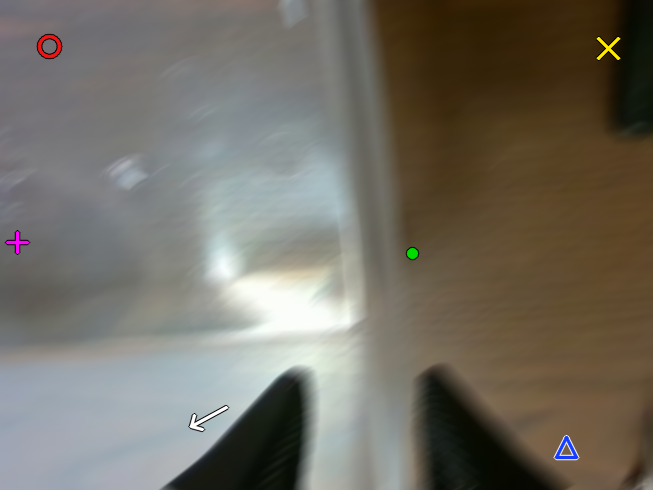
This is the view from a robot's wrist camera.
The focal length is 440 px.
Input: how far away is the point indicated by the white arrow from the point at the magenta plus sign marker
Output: 120 mm
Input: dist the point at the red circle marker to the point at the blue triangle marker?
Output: 287 mm
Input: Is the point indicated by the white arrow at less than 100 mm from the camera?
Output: nope
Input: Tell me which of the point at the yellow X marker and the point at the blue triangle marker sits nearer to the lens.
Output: the point at the yellow X marker
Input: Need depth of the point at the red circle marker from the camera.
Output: 166 mm
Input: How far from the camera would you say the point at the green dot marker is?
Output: 183 mm
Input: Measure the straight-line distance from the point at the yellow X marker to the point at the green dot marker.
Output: 102 mm
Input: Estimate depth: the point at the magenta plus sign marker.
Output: 200 mm
